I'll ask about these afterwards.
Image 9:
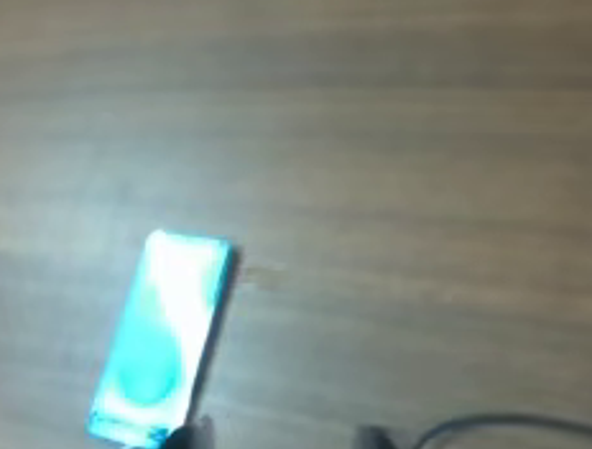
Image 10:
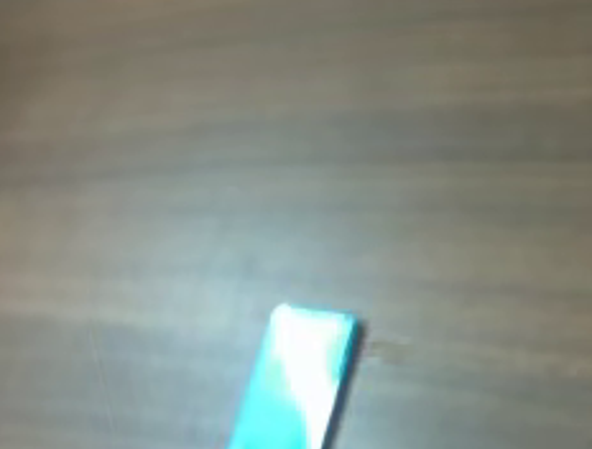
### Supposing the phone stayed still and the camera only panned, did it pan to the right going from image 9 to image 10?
no

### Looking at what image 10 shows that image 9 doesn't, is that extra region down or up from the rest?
up

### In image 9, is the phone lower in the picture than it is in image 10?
no

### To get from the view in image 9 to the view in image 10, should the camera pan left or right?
left

